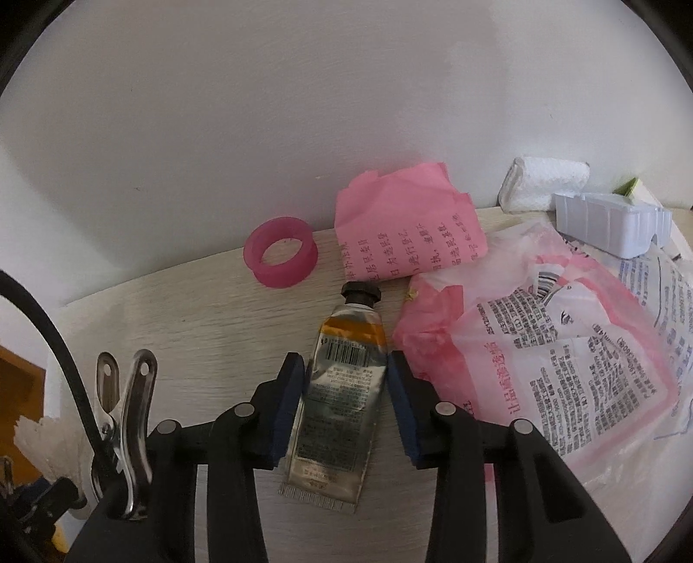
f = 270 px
Q1. What distance is the pale wooden table at 195,329 from the camera at? No need to be exact.
A1. Approximately 5 in.

Q2. Please estimate how far the flattened metal tube at 342,390 lies from the surface at 191,405. No need to be exact.
A2. It's about 3 in.

Q3. distance from camera to the flattened metal tube at 342,390? No need to be exact.
A3. It's roughly 4 in from the lens.

Q4. What distance is the surface at 234,228 from the camera at? No need to be exact.
A4. That's 6 in.

Q5. Say which is more distant from the camera: the surface at 404,357 or the surface at 261,450.
A5. I'd go with the surface at 404,357.

